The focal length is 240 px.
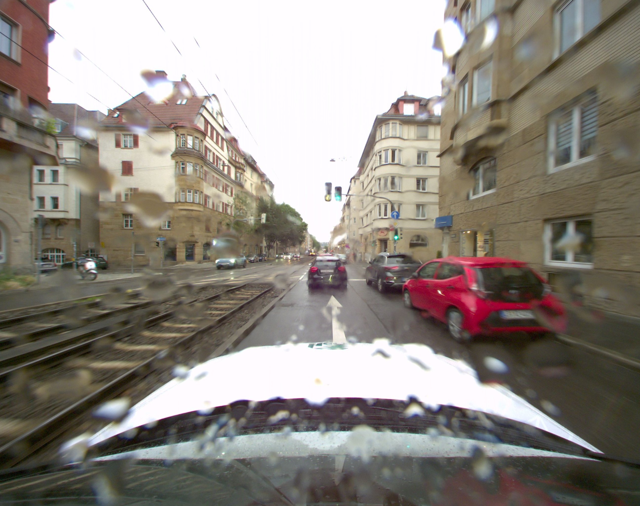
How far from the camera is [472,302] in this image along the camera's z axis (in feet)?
12.7

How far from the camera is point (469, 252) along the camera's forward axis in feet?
39.3

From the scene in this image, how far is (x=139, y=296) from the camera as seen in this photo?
8737 mm

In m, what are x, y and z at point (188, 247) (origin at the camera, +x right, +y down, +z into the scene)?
(-17.29, -0.47, 30.40)

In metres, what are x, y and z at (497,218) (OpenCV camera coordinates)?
(6.78, -1.26, 9.35)

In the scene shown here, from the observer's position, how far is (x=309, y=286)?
10.5m

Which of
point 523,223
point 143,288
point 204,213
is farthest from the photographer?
point 204,213

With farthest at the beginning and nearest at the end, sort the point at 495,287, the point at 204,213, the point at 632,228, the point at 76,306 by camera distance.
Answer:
the point at 204,213 > the point at 76,306 > the point at 632,228 > the point at 495,287

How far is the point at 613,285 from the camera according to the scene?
5.58 m

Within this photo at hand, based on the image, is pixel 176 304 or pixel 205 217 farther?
pixel 205 217

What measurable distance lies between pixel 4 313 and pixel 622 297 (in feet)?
47.1

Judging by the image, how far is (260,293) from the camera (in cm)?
906

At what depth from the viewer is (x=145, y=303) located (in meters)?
7.28

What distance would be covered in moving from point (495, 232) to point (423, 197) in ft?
69.2

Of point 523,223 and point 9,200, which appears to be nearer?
point 523,223

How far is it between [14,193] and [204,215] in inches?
771

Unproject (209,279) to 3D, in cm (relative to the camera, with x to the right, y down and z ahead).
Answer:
(-627, 150, 1307)

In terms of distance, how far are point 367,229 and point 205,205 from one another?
23.8 metres

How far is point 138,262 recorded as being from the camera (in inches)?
1166

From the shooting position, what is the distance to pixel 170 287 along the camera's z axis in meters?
10.00

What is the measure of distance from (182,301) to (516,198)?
11.9 m

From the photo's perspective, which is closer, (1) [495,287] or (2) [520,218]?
(1) [495,287]

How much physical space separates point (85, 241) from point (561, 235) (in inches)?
1749
